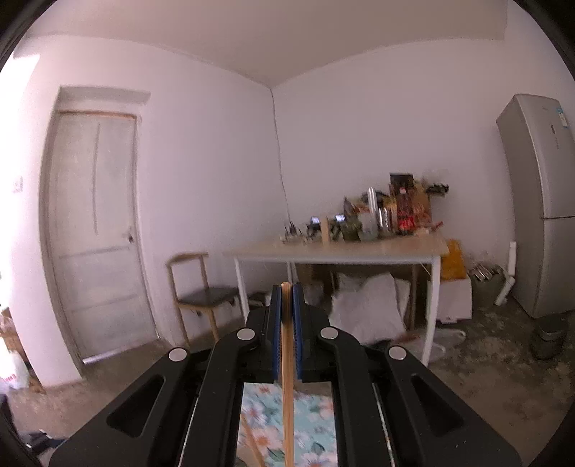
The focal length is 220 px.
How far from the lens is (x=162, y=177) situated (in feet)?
4.994

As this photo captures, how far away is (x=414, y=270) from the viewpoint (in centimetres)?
138.0

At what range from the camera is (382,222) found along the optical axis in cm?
119.7

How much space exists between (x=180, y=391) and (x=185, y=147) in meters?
2.002

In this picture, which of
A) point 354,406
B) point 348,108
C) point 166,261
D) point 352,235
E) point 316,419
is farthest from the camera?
point 348,108

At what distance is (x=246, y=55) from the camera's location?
72.45 inches

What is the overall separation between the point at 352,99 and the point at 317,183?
41.05 inches

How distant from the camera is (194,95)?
1718 millimetres

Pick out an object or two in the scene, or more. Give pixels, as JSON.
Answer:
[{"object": "single wooden chopstick", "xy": [287, 359]}]

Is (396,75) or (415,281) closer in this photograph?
(415,281)

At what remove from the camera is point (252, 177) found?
227.7 centimetres

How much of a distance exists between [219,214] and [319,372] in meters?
1.970

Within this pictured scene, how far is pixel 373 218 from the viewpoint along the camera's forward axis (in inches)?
49.90

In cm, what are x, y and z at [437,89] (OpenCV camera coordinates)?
(150.5, -146.1, 140.7)

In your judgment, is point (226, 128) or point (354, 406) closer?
point (354, 406)

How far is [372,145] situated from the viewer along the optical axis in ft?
6.333

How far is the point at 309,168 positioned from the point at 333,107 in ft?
2.549

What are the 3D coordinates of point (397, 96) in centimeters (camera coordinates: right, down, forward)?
(113.5, -141.9, 168.3)
